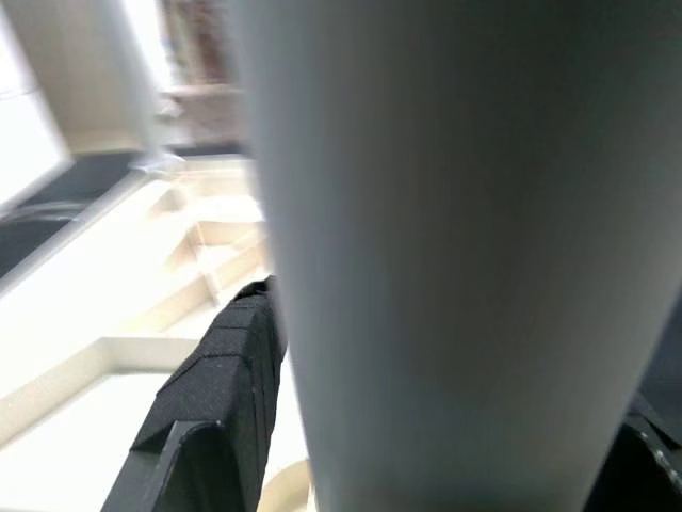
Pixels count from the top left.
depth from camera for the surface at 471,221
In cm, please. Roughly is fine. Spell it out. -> four centimetres
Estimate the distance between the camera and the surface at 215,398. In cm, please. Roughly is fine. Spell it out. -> six centimetres
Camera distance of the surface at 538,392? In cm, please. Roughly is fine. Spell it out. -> five centimetres
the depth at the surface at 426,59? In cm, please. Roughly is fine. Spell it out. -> three centimetres
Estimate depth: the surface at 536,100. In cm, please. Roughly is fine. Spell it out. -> three centimetres
